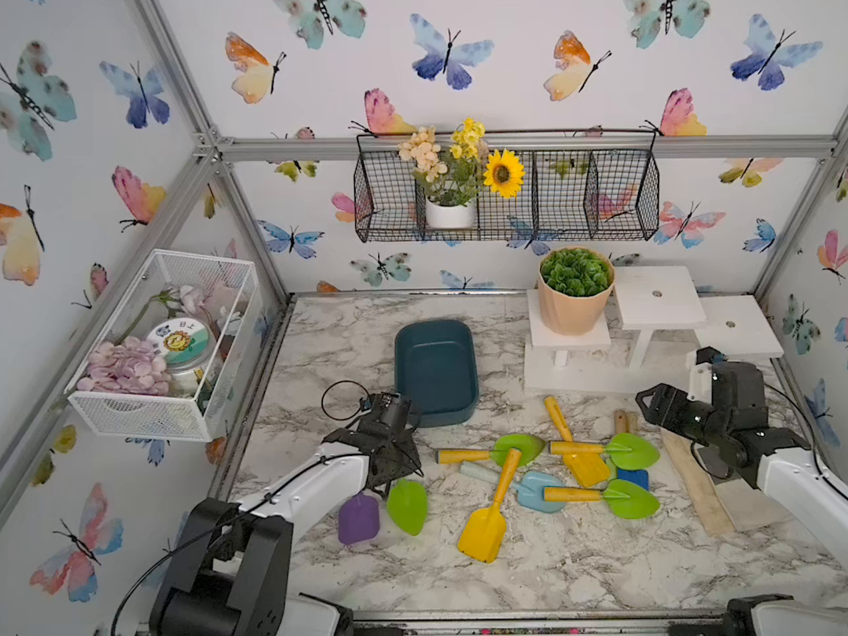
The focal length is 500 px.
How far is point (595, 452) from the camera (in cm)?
95.3
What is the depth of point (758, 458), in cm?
60.1
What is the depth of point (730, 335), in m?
0.95
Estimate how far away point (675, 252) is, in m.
1.17
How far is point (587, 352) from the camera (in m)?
1.10
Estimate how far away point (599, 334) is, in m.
0.95
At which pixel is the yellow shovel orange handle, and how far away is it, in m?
(481, 537), 0.868 m
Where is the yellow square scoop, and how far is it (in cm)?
(589, 469), 93.9 cm
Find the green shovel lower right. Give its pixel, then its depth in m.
(627, 498), 0.889 m
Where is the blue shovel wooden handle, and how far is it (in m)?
(626, 423), 0.981 m
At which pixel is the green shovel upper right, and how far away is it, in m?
(632, 452), 0.942 m
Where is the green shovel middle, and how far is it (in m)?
(531, 448), 0.962 m
